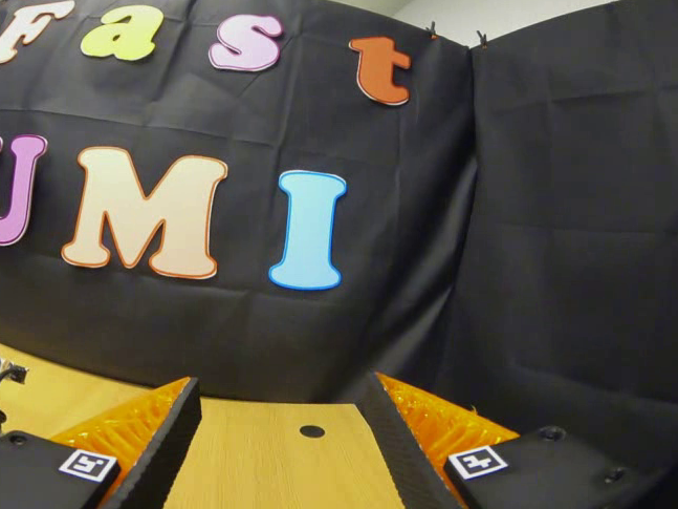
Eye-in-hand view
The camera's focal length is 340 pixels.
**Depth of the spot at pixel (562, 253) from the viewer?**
roughly 0.706 meters

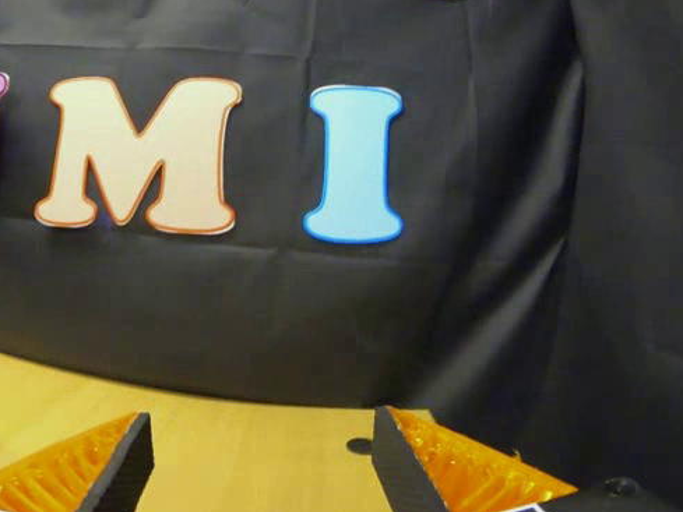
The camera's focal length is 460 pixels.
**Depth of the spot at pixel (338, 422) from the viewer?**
roughly 0.736 meters

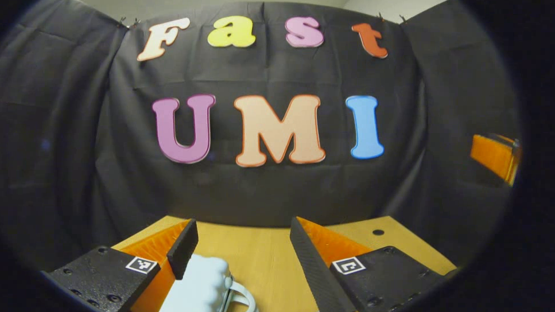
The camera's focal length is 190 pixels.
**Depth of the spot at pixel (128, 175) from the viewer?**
roughly 0.697 meters

